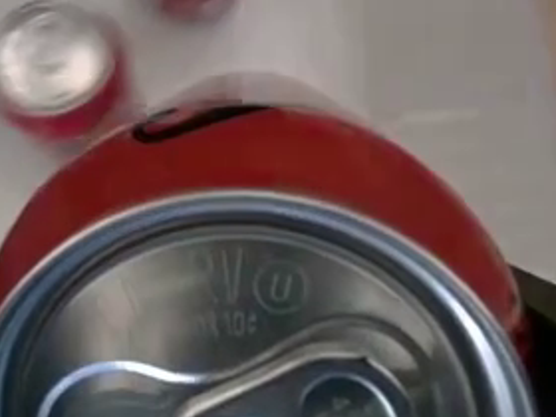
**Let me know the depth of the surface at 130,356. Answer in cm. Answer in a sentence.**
It's 6.6 centimeters away.

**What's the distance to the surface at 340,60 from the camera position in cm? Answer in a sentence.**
The depth is 41.0 centimeters.

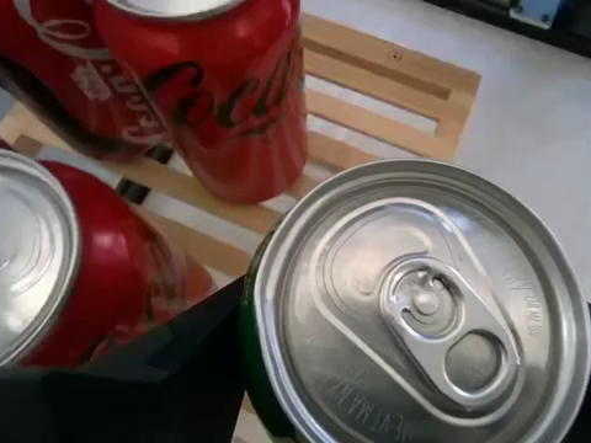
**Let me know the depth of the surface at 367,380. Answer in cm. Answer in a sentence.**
It's 7.0 centimeters away.

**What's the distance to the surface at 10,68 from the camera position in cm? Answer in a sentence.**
The depth is 15.7 centimeters.

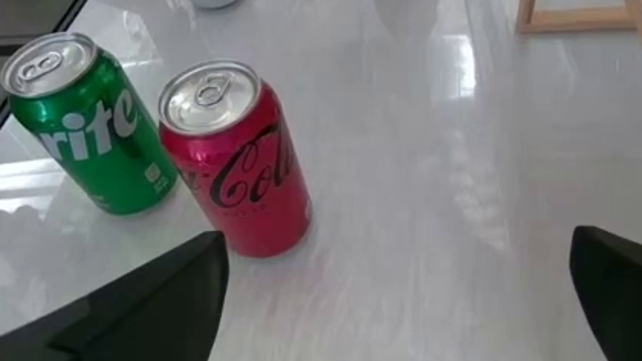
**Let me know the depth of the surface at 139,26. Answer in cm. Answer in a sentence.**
It's 54.0 centimeters away.

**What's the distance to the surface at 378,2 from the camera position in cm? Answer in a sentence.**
The depth is 50.2 centimeters.

